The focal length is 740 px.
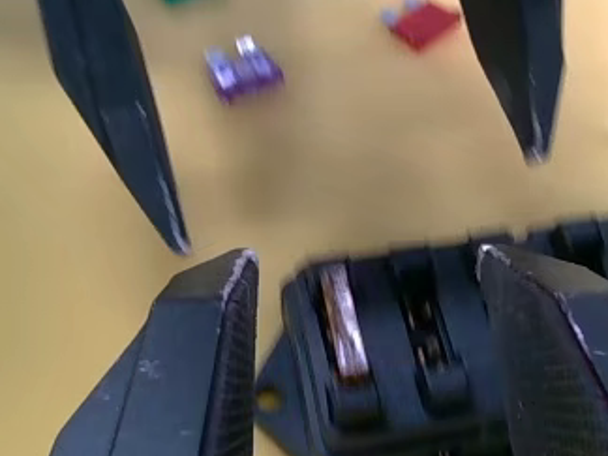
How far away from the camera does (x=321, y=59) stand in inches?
8.31

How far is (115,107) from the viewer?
145mm

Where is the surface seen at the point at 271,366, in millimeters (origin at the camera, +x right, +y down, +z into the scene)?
(-7, 28, 151)

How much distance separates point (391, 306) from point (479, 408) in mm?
24

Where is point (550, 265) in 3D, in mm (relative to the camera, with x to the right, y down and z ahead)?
(29, 4, 87)

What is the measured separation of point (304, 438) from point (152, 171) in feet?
0.195

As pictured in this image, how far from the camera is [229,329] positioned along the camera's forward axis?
0.075 meters

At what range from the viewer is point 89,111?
0.475 feet

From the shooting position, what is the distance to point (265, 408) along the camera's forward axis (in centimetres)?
14.8

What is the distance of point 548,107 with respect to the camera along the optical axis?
15.1 centimetres

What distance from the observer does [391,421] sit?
12.5cm

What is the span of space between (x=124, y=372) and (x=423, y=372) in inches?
2.75

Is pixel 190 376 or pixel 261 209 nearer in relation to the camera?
pixel 190 376

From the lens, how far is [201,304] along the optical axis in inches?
3.04

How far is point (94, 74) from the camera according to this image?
0.145m

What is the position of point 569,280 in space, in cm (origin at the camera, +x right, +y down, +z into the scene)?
(2.9, 0.6, 8.0)

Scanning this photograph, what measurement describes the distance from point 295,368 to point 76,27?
8.1 cm
